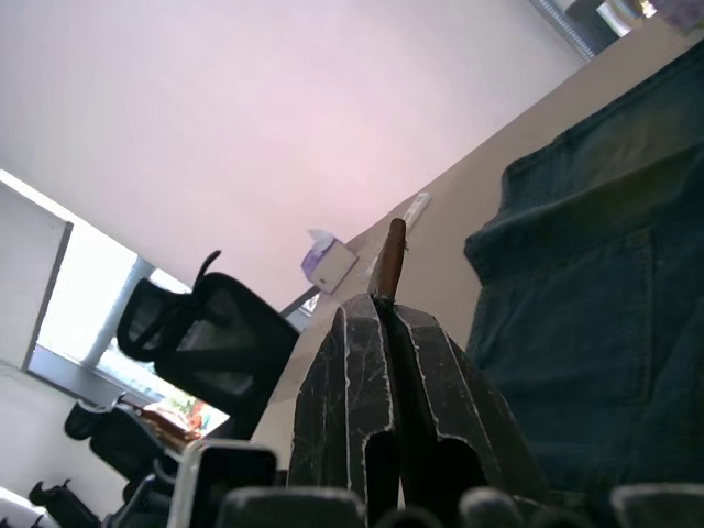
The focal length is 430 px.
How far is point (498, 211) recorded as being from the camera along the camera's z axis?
1.615 ft

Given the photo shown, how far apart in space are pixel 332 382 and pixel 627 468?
0.224 metres

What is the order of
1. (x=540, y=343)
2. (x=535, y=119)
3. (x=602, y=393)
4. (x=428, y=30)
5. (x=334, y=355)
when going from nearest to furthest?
(x=334, y=355)
(x=602, y=393)
(x=540, y=343)
(x=535, y=119)
(x=428, y=30)

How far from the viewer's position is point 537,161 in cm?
49.3

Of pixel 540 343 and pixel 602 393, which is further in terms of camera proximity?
pixel 540 343

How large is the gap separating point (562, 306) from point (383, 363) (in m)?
0.305

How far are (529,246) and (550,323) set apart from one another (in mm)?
94

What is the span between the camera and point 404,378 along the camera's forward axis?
7.2 centimetres

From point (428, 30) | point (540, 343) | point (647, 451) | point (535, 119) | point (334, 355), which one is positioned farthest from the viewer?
point (428, 30)

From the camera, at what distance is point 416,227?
0.722 meters

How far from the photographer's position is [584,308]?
1.020 feet

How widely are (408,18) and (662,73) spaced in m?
0.506

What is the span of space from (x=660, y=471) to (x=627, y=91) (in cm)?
36.8

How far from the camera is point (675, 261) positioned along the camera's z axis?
269mm

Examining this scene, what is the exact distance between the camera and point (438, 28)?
771mm

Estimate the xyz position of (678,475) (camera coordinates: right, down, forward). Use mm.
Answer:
(151, 98, 198)

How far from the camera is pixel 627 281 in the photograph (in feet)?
0.956

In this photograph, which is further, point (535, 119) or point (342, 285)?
point (342, 285)

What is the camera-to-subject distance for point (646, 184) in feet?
1.061

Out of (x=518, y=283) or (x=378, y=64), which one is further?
(x=378, y=64)

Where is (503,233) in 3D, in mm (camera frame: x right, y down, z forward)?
(152, -31, 436)

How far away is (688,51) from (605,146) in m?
0.104

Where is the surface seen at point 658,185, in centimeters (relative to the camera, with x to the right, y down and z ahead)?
(22.4, -5.8, 31.2)
